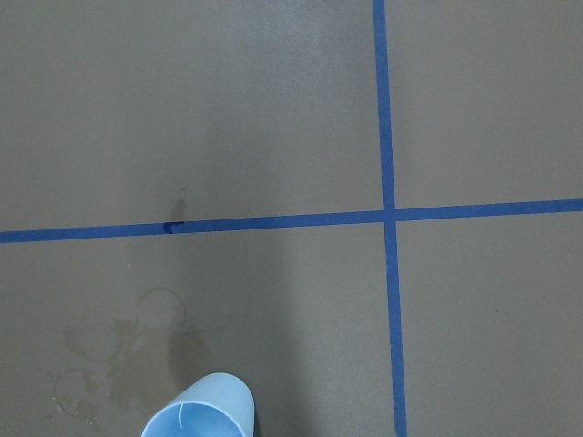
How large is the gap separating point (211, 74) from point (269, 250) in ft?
0.522

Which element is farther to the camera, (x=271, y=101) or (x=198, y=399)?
(x=271, y=101)

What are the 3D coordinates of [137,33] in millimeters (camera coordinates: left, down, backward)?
(134, -159, -363)

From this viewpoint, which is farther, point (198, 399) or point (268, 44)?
point (268, 44)

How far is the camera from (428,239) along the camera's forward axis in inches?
13.82

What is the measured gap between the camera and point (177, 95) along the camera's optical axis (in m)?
0.362

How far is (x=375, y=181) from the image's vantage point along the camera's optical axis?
0.353m

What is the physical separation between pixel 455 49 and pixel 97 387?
16.60 inches

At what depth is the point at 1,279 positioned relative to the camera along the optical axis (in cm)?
37.2

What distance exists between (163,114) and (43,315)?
0.207 m

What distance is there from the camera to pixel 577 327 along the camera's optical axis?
0.345m

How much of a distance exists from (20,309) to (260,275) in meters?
0.217

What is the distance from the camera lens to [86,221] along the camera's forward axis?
0.367 m

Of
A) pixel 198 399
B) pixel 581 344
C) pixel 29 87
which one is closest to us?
pixel 198 399

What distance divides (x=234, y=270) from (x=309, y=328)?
80mm

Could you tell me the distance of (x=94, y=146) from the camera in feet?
1.201

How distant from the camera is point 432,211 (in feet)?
1.150

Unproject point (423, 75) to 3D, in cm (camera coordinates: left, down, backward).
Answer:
(-10.9, -11.8, -35.0)

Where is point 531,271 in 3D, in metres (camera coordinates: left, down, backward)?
(-0.198, 0.045, -0.347)

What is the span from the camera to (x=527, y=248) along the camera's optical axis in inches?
13.64

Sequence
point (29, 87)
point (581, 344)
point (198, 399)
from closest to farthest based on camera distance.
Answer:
point (198, 399) → point (581, 344) → point (29, 87)
